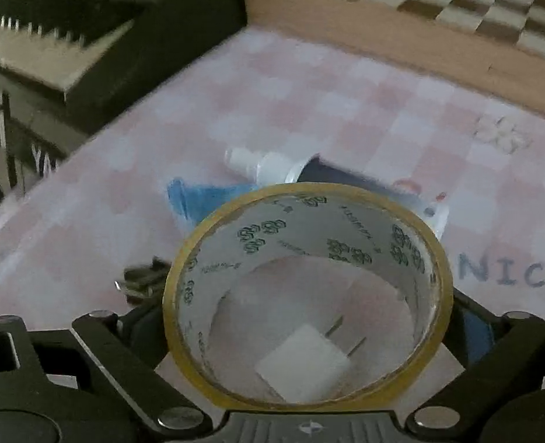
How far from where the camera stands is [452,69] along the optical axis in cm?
28.0

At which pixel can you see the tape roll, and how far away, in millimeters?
[307,296], 197 millimeters

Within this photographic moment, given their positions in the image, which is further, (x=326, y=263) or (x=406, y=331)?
(x=326, y=263)

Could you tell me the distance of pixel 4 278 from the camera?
21.7cm

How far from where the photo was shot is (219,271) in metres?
0.135

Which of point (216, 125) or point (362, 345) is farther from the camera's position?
point (216, 125)

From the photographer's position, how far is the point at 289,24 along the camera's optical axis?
0.341m

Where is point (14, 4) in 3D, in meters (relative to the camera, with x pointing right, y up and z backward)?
(-0.371, 0.292, -0.478)

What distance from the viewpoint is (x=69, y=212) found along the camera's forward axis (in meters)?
0.244

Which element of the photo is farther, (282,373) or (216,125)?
(216,125)

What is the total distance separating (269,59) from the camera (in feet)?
1.078

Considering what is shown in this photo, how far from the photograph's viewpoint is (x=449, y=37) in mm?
266

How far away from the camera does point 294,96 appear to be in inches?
11.54

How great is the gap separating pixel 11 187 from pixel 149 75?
1.037 meters

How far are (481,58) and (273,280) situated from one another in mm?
207

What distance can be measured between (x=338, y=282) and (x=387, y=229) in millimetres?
77

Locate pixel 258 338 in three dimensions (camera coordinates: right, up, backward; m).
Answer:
(-0.007, -0.051, -0.186)

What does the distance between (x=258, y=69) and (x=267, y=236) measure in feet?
0.715
